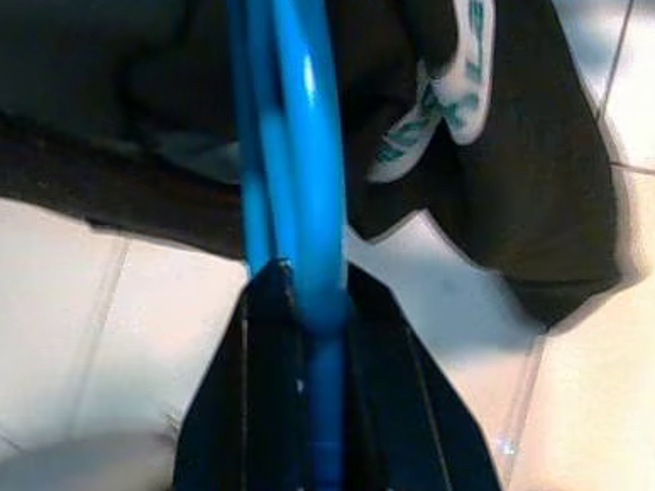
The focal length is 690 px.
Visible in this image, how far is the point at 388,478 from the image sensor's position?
0.069 m

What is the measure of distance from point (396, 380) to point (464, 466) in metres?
0.011

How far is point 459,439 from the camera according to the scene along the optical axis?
0.249 feet

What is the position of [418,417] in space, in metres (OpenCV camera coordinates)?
(0.009, 0.018, 0.075)

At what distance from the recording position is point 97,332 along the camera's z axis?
3.032ft

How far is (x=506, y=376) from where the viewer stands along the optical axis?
0.707 m

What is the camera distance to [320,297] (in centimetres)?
8.6

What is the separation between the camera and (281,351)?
0.079 m

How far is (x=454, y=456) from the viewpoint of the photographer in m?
0.074

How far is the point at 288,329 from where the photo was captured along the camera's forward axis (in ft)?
0.273

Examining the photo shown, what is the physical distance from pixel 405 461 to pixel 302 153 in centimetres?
3.9

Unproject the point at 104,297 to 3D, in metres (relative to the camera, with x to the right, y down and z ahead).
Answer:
(-0.315, 0.072, 0.934)

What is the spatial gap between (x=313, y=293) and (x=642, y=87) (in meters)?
0.689

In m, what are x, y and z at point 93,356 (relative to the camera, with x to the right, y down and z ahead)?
(-0.321, 0.152, 0.915)

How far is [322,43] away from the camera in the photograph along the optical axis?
84mm

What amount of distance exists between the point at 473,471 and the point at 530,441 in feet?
2.078
